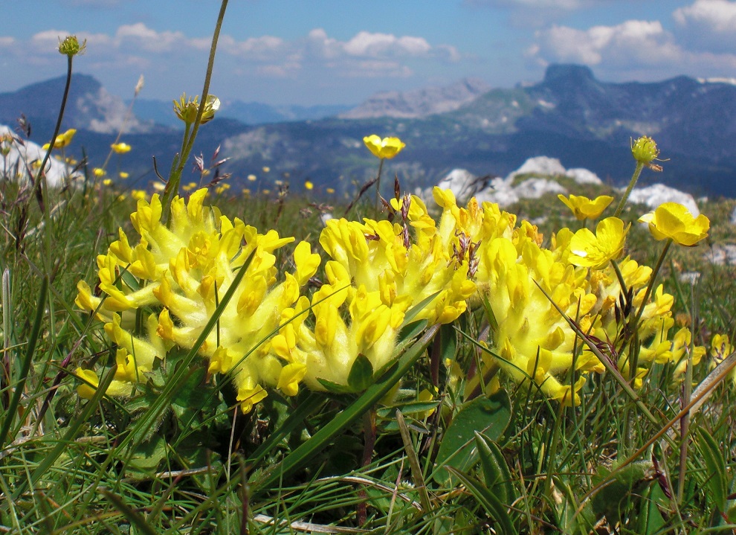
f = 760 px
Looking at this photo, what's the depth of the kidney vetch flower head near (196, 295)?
17.2 centimeters
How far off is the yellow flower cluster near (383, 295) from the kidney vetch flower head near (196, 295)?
4.3 centimeters
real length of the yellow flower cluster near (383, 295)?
14.1 centimeters
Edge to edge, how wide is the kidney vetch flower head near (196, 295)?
5.3 centimeters
